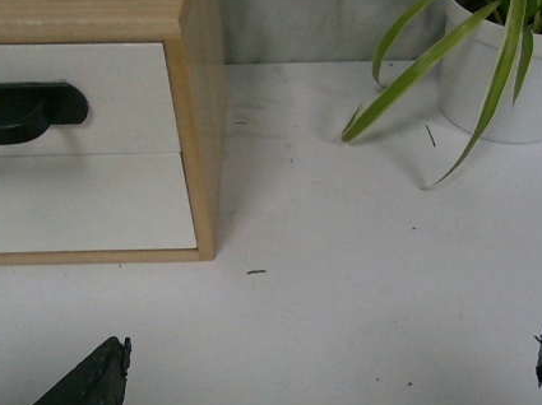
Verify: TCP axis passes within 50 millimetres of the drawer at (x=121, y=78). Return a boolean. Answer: false
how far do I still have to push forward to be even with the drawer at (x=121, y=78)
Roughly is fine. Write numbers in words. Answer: two hundred twenty-seven millimetres
